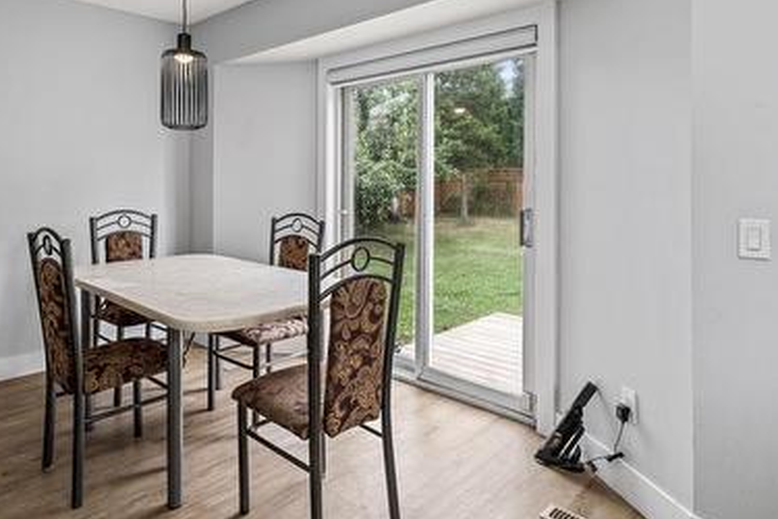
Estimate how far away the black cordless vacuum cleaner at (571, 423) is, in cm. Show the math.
Opposite edges: (588, 381), (572, 472)
Physical size ≈ 40.0 cm
Size in the image = sqrt((588 - 572)^2 + (472 - 381)^2) = 92 px
Focal length ≈ 550 px
Distance = focal length * physical size / size in the image = 550 * 40.0 / 92 = 239.1 cm
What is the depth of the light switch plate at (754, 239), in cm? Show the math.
Opposite edges: (754, 217), (754, 260)
Physical size ≈ 12.9 cm
Size in the image = 260 - 217 = 43 px
Distance = focal length * physical size / size in the image = 550 * 12.9 / 43 = 165.0 cm
